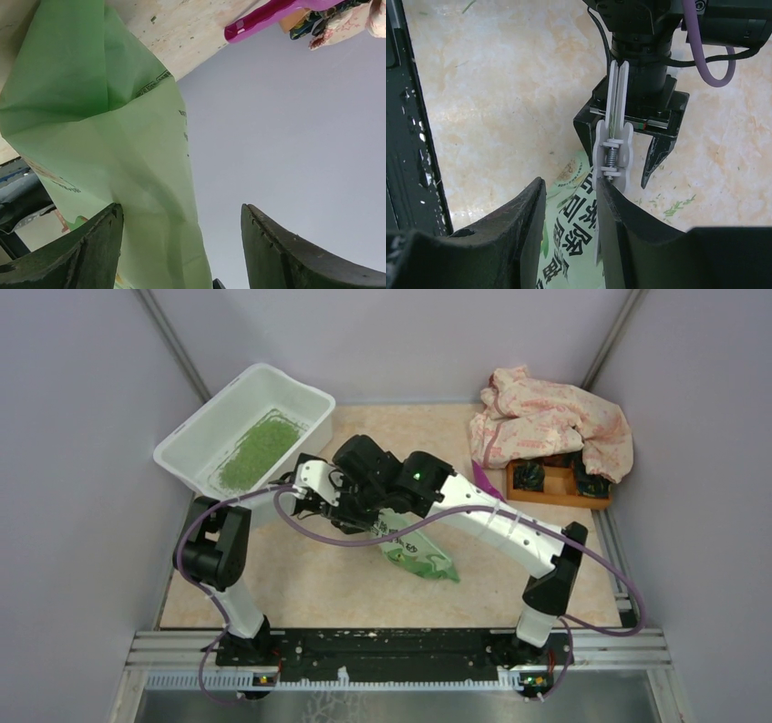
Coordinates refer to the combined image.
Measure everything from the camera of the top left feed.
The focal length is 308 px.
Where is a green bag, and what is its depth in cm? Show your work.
Location: (110, 141)
Edge pixels: (30, 24), (212, 283)
Apparent size = √((212 − 30)² + (283 − 24)²) = 317 px
Real size ≈ 14.2 cm
Depth = focal length × real size ÷ apparent size = 308 × 14.2 ÷ 317 = 13.8 cm
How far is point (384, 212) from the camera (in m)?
0.748
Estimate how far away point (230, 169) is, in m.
0.839
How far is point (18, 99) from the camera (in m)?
0.137
